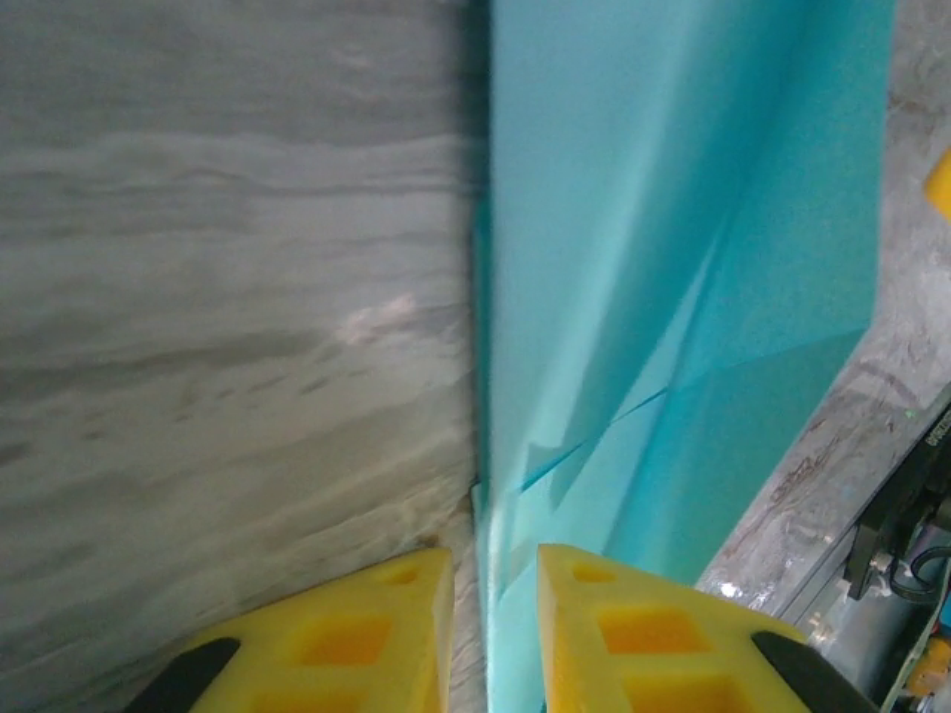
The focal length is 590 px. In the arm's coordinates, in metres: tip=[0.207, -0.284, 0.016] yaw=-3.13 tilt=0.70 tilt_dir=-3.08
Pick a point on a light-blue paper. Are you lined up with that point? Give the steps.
Light-blue paper: pixel (678, 229)
Spot straight below the gripper: (477, 564)
Error right in the image ≈ 0.047 m
Error up in the image ≈ 0.048 m
Image right, in the arm's axes = (cos(yaw), sin(yaw)) = (cos(-3.13), sin(-3.13)) = (-1.000, -0.012)
Image up, in the arm's axes = (-sin(yaw), cos(yaw)) = (0.012, -1.000)
Move = error right × image right + error up × image up = 0.047 × (-1.000, -0.012) + 0.048 × (0.012, -1.000) = (-0.046, -0.049) m
Target = tip + move = (0.207, -0.284) + (-0.046, -0.049) = (0.161, -0.333) m
Length of the move = √((-0.046)² + (-0.049)²) = 0.067 m
Lined up (within 0.02 m)? 0.067 ≥ 0.02, so no
